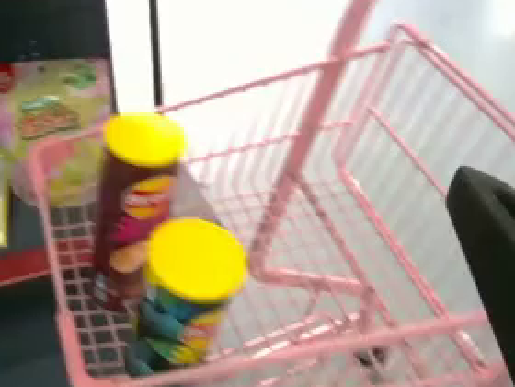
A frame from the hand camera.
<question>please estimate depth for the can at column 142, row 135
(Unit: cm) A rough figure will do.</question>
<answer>Approximately 51 centimeters.</answer>
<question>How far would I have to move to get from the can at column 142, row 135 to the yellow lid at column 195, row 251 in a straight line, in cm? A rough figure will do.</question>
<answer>Approximately 13 centimeters.</answer>
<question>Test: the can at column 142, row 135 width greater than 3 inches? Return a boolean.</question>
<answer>False</answer>
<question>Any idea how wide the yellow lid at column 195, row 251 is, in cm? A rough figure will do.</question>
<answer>Approximately 7 centimeters.</answer>
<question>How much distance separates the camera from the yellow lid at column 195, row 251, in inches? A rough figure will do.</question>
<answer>Approximately 17 inches.</answer>
